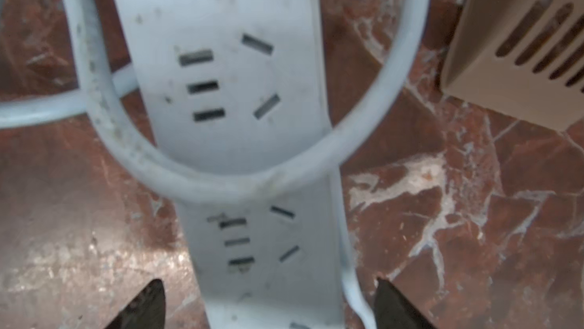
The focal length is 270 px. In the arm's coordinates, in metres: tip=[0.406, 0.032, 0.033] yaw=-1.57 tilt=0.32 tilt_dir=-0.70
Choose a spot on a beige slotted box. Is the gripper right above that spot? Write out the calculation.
Beige slotted box: at (554, 14)
Going straight down, the gripper lands at: (269, 290)
Gap right in the image ≈ 0.105 m
Gap up in the image ≈ 0.090 m
Image right, in the arm's axes = (cos(yaw), sin(yaw)) = (cos(-1.57), sin(-1.57)) = (0.001, -1.000)
Image up, in the arm's axes = (-sin(yaw), cos(yaw)) = (1.000, 0.001)
Move = gap right * image right + gap up * image up = 0.105 * (0.001, -1.000) + 0.090 * (1.000, 0.001) = (0.090, -0.105) m
New position = tip + move = (0.406, 0.032) + (0.090, -0.105) = (0.496, -0.073) m
Distance to move = sqrt(0.090^2 + (-0.105)^2) = 0.138 m
Lined up (within 0.02 m)? 0.138 >= 0.02, so no
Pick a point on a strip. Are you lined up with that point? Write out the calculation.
Strip: at (225, 2)
Going straight down, the gripper lands at: (269, 290)
Gap right in the image ≈ -0.013 m
Gap up in the image ≈ 0.085 m
Image right, in the arm's axes = (cos(yaw), sin(yaw)) = (cos(-1.57), sin(-1.57)) = (0.001, -1.000)
Image up, in the arm's axes = (-sin(yaw), cos(yaw)) = (1.000, 0.001)
Move = gap right * image right + gap up * image up = -0.013 * (0.001, -1.000) + 0.085 * (1.000, 0.001) = (0.085, 0.013) m
New position = tip + move = (0.406, 0.032) + (0.085, 0.013) = (0.491, 0.045) m
Distance to move = sqrt(0.085^2 + 0.013^2) = 0.086 m
Lined up (within 0.02 m)? 0.086 >= 0.02, so no
